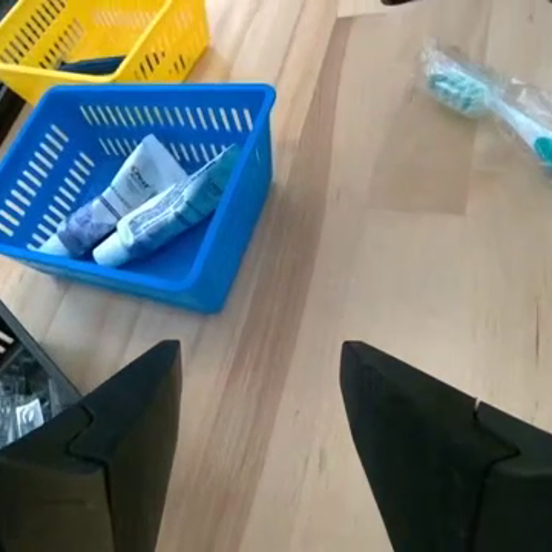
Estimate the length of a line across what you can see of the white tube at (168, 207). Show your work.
True span ≈ 2.2 cm
Edges: (160, 194), (183, 229)
Span in the image = √((183 - 160)² + (229 - 194)²) = 42 px
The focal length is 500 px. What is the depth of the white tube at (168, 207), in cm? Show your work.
Distance = focal length × true span / span in the image = 500 × 2.2 / 42 = 26.2 cm
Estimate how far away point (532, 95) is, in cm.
23.3
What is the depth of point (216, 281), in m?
0.230
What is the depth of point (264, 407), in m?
0.225
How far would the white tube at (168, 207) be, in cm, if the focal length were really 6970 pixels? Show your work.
Distance = focal length × true span / span in the image = 6970 × 2.2 / 42 = 365.1 cm
